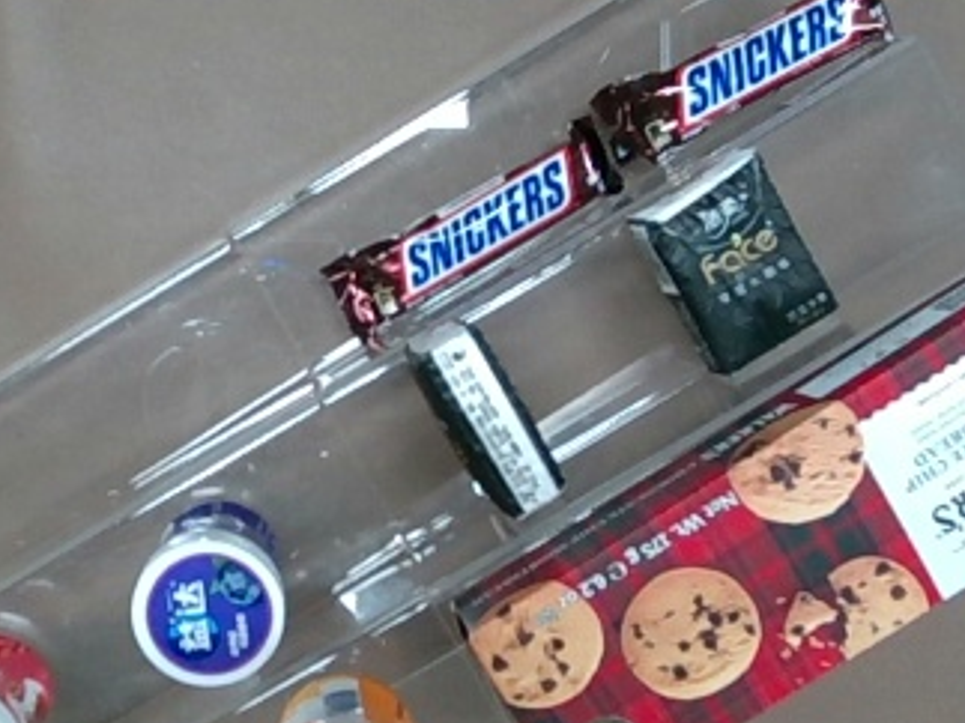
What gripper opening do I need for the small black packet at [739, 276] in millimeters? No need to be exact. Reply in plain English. The real-world width of the small black packet at [739, 276] is close to 51 millimeters.
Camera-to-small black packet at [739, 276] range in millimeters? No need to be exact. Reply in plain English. From the lens, the small black packet at [739, 276] is about 454 millimeters away.
